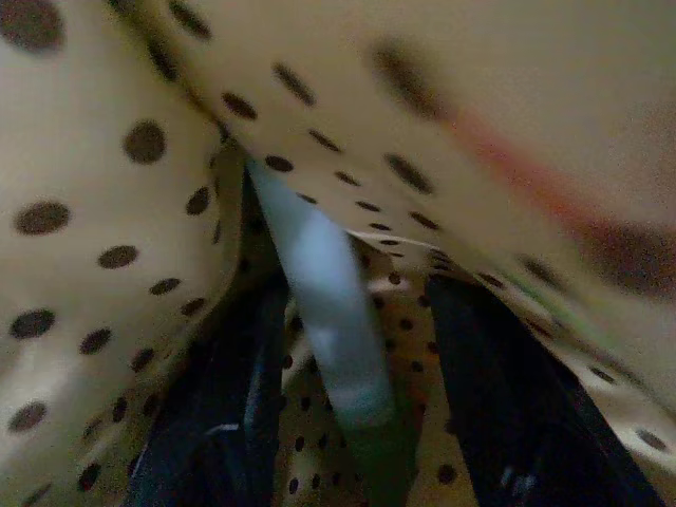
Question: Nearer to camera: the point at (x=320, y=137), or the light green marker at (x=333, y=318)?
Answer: point at (x=320, y=137)

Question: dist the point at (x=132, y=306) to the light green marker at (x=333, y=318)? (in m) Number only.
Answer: 0.044

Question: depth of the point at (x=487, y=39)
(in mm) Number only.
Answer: 38

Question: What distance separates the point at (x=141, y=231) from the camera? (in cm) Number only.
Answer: 5.5

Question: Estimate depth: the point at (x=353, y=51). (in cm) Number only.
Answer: 4.4

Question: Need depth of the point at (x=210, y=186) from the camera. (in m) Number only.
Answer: 0.062

